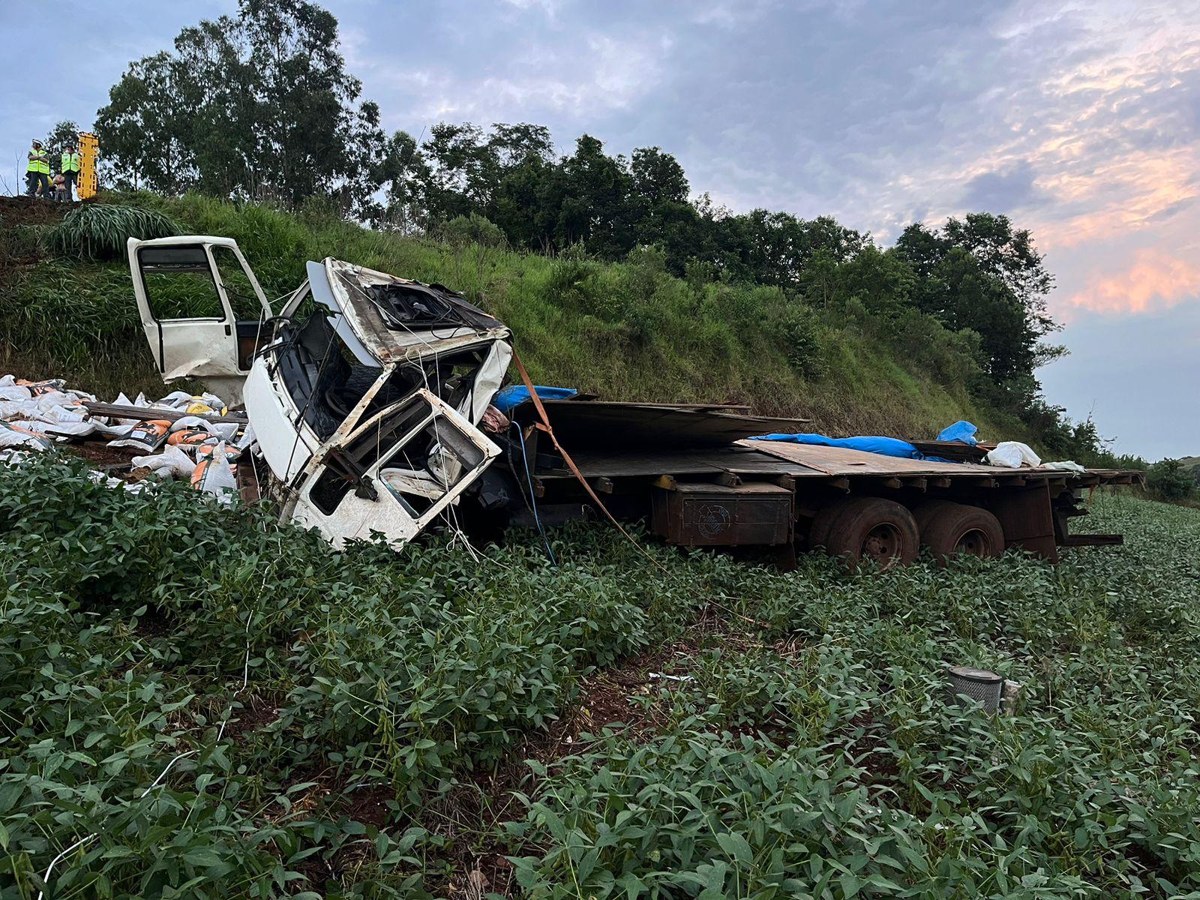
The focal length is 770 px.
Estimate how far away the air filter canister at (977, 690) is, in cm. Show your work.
Edge pixels: (950, 680), (1003, 680)
True span ≈ 25.8 cm
Apparent span = 1003 - 950 = 53 px
Distance = focal length * true span / apparent span = 770 * 25.8 / 53 = 374.8 cm
